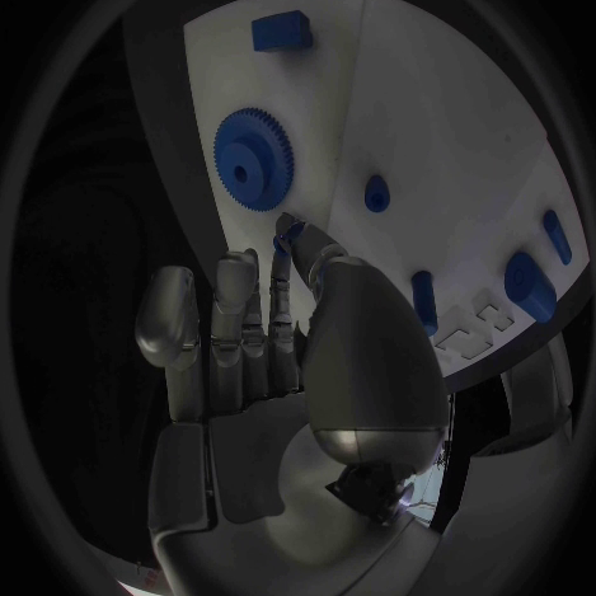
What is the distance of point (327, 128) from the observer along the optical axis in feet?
0.264

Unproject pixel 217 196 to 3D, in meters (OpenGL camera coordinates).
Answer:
(-0.078, 0.080, -0.144)

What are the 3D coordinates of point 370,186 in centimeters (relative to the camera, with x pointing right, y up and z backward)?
(3.7, 4.6, -7.5)

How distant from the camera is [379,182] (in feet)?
0.248

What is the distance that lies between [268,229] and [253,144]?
0.072m

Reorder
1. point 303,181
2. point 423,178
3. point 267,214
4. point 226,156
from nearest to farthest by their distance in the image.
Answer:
point 423,178 < point 226,156 < point 303,181 < point 267,214

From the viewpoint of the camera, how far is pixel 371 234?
107mm

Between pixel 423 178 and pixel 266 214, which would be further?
pixel 266 214

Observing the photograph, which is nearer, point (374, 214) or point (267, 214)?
point (374, 214)

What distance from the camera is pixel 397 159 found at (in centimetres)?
6.9

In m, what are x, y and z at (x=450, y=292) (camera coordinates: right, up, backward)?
(0.146, 0.004, -0.125)

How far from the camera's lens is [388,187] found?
7.9 centimetres

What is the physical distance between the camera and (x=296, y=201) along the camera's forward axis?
0.125 m

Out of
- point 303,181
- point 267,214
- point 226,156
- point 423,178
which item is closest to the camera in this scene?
point 423,178

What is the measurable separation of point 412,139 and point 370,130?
0.021 metres

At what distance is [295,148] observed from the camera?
95 millimetres

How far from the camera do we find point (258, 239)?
16.9cm

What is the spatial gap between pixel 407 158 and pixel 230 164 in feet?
0.348

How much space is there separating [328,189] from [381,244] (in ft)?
0.159

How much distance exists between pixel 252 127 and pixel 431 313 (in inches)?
5.92

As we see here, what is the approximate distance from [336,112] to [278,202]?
0.065 metres

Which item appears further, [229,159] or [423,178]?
[229,159]

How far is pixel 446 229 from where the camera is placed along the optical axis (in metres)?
0.080
